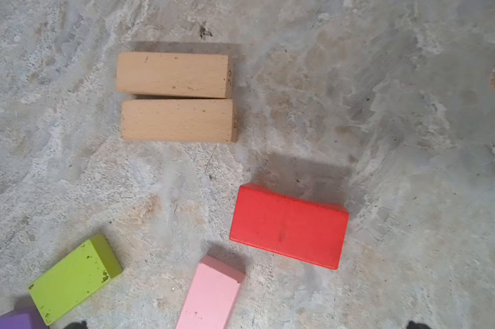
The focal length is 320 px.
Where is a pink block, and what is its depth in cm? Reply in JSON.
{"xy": [214, 285], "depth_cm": 19.6}
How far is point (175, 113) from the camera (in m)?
0.202
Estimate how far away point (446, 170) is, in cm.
18.3
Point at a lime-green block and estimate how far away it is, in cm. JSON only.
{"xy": [84, 271], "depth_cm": 21.5}
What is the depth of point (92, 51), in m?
0.230
